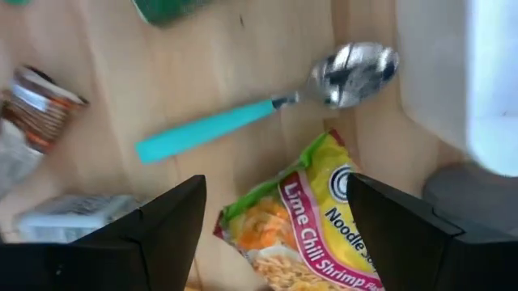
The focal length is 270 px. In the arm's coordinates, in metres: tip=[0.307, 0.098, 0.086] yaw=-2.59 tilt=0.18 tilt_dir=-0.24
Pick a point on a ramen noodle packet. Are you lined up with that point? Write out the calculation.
Ramen noodle packet: pixel (288, 226)
Going straight down, the gripper lands at: (287, 139)
Gap right in the image ≈ 0.003 m
Gap up in the image ≈ -0.039 m
Image right, in the arm's axes = (cos(yaw), sin(yaw)) = (cos(-2.59), sin(-2.59)) = (-0.852, -0.524)
Image up, in the arm's axes = (-sin(yaw), cos(yaw)) = (0.524, -0.852)
Move = gap right * image right + gap up * image up = 0.003 * (-0.852, -0.524) + (-0.039) * (0.524, -0.852) = (-0.023, 0.032) m
Goal = tip + move = (0.307, 0.098) + (-0.023, 0.032) = (0.284, 0.130) m
Length of the move = sqrt((-0.023)^2 + 0.032^2) = 0.039 m
Lined up (within 0.02 m)? 0.039 >= 0.02, so no
